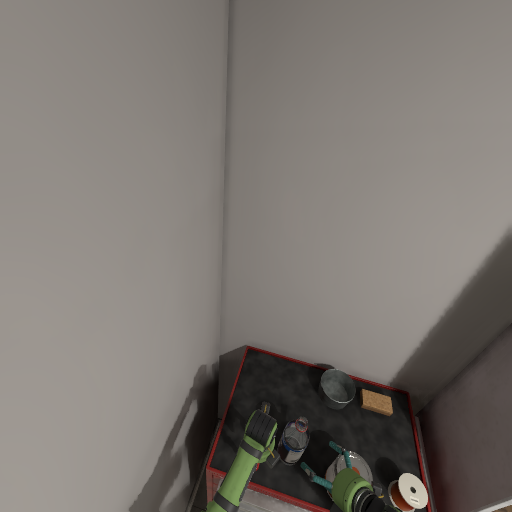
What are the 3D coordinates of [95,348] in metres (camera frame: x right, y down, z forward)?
(-0.233, 0.134, 0.401)

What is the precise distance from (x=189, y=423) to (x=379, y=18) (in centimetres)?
131.3

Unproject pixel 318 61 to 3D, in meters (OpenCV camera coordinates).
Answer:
(0.130, -0.405, 0.575)

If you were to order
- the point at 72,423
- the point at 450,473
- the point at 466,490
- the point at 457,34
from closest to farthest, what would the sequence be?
the point at 72,423
the point at 457,34
the point at 466,490
the point at 450,473

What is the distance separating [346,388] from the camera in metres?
1.094

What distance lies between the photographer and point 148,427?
66.9 cm

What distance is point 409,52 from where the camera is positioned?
0.532 meters

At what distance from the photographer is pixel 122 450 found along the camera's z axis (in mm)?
562

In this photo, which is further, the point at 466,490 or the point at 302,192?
the point at 466,490

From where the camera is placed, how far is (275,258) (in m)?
0.905

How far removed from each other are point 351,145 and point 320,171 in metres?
0.092

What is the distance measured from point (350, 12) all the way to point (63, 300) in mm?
679

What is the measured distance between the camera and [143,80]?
368 mm

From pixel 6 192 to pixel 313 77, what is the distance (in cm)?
59.1

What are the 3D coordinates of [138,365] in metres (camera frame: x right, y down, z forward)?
(-0.231, 0.215, 0.544)

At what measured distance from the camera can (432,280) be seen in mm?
804

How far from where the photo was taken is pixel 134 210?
0.415 metres

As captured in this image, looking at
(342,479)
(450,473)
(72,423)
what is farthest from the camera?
(450,473)

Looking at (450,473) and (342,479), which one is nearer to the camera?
(342,479)

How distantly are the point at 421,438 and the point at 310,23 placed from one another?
1.358 metres

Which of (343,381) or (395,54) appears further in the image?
(343,381)

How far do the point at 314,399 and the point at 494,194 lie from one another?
2.868 ft

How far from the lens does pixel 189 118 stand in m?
0.511
